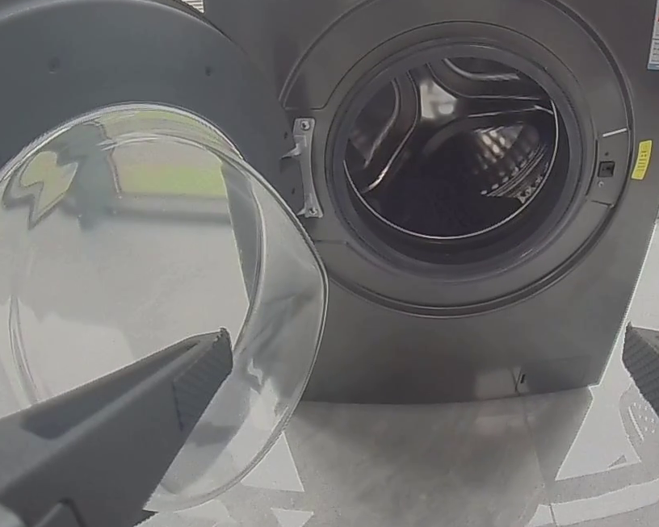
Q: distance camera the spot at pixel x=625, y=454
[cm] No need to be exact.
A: Approximately 61 cm
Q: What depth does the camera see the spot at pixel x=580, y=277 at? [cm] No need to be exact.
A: Approximately 55 cm
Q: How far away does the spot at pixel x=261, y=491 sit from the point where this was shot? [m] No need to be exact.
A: Approximately 0.67 m
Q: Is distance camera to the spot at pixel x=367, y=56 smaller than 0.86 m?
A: Yep
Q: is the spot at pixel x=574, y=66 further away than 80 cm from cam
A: Nope
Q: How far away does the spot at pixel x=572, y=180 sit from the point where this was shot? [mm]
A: Approximately 469 mm
